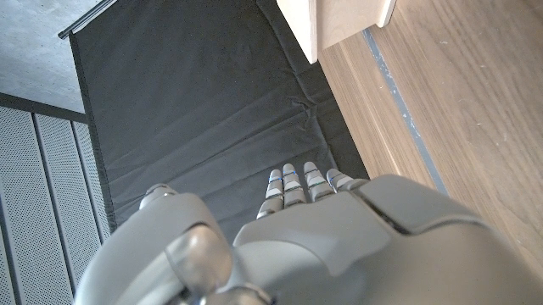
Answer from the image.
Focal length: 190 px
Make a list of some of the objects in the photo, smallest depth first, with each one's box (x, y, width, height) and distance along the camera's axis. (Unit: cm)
1. light wooden furniture: [277, 0, 118, 64]; 22.4 cm
2. black fabric curtain: [70, 0, 297, 241]; 63.2 cm
3. gray perforated panel: [36, 114, 64, 171]; 112.9 cm
4. gray perforated panel: [73, 122, 37, 119]; 133.8 cm

